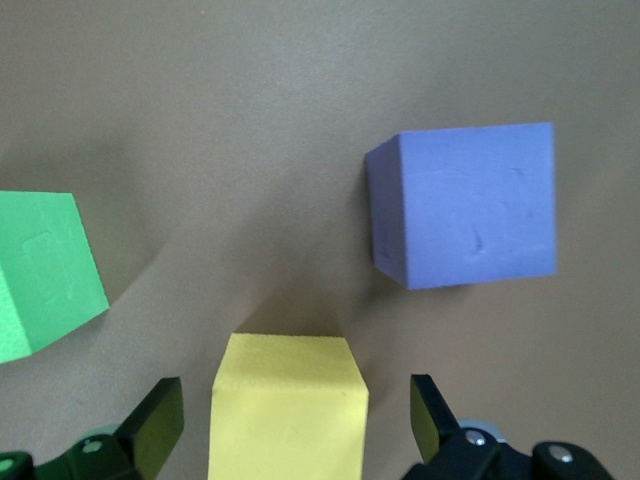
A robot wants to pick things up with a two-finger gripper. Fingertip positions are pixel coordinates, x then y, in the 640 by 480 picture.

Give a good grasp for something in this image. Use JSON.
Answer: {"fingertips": [[422, 298], [478, 109]]}

